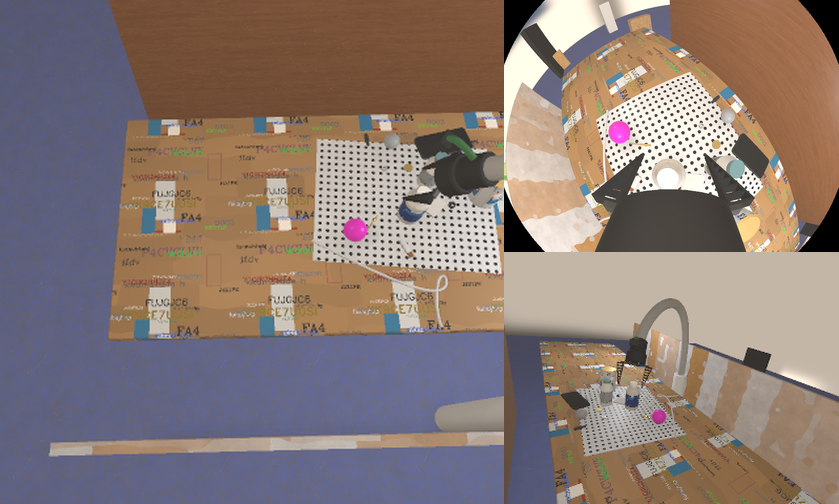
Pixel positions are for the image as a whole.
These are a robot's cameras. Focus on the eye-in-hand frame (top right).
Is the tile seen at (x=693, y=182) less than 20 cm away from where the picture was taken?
No.
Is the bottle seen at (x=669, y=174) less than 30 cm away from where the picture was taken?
Yes.
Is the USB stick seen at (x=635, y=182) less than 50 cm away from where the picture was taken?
Yes.
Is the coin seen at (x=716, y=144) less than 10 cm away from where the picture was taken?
No.
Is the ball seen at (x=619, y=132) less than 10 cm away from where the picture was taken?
No.
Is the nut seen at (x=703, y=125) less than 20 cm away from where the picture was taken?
No.
